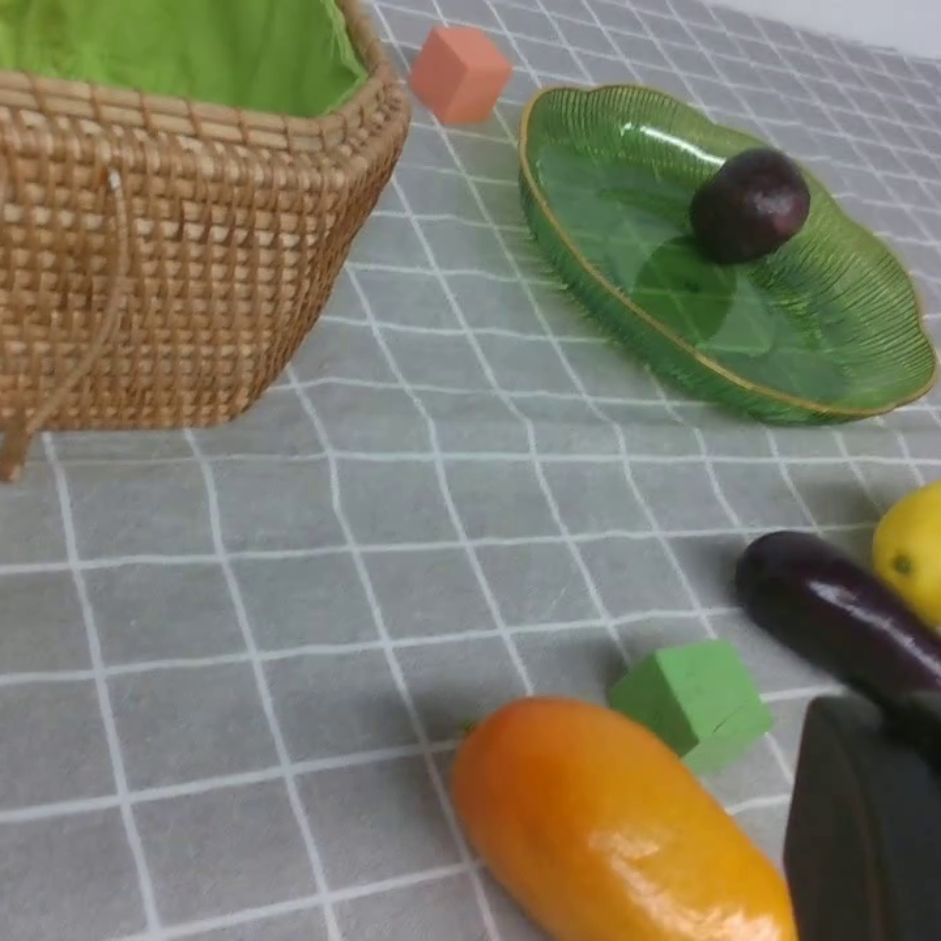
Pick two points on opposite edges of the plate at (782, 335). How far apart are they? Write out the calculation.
Physical span: about 24.1 cm
Edges: (527, 107), (899, 405)
Span in the image = sqrt((899 - 527)^2 + (405 - 107)^2) = 477 px
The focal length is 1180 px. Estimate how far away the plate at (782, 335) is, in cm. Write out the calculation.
Depth = focal length * physical span / span in the image = 1180 * 24.1 / 477 = 59.6 cm
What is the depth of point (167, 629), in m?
0.362
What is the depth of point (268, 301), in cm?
38.4
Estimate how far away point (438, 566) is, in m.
0.427
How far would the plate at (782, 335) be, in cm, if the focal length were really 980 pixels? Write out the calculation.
Depth = focal length * physical span / span in the image = 980 * 24.1 / 477 = 49.5 cm
